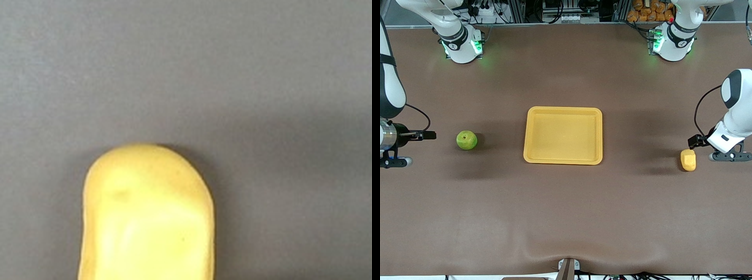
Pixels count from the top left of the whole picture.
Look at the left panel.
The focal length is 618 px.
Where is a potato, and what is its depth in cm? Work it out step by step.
Position in the image: (146, 255)
Opposite edges: (82, 250), (215, 259)
Span in pixels = sqrt((215 - 82)**2 + (259 - 250)**2) = 133 px
True span ~ 5.1 cm
Distance = focal length * true span / span in pixels = 618 * 5.1 / 133 = 23.7 cm
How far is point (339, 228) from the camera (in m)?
0.279
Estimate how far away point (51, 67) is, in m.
0.273
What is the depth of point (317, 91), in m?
0.271
